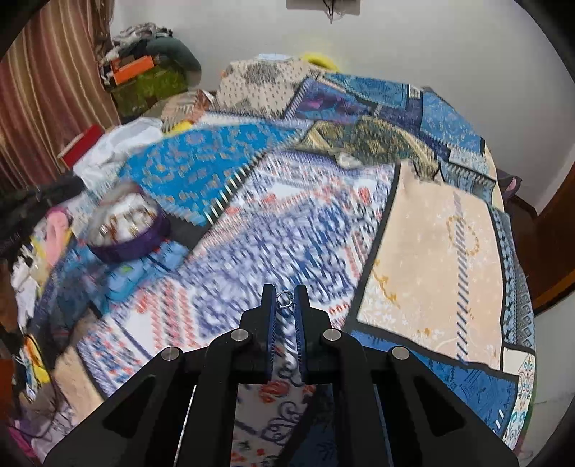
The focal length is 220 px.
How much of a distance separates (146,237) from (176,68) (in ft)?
5.563

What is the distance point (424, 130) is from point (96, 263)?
0.691 metres

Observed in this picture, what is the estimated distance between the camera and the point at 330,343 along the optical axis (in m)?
0.072

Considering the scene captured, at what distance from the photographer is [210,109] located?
516 mm

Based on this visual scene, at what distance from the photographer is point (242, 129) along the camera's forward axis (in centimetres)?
35.7

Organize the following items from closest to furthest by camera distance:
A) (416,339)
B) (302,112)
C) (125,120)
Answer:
(416,339) < (302,112) < (125,120)

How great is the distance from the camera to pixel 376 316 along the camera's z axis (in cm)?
13.0

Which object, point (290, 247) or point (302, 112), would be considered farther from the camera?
point (302, 112)

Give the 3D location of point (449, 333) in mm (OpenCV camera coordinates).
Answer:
(133, 75, 125)

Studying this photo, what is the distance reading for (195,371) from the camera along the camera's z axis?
0.201 feet

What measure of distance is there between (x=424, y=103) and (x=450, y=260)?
561 millimetres

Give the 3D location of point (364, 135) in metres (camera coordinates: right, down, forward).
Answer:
(0.147, -0.176, 0.337)

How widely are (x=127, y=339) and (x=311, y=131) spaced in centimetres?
38.9

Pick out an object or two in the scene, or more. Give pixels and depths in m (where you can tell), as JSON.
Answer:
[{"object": "busy patterned bedspread", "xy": [431, 251], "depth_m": 0.174}, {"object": "small metal ring", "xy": [284, 298]}]

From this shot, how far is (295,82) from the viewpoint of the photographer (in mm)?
470

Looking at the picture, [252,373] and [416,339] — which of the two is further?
[416,339]

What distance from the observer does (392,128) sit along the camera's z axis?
0.349 meters

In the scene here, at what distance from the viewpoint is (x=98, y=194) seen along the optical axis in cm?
28.6
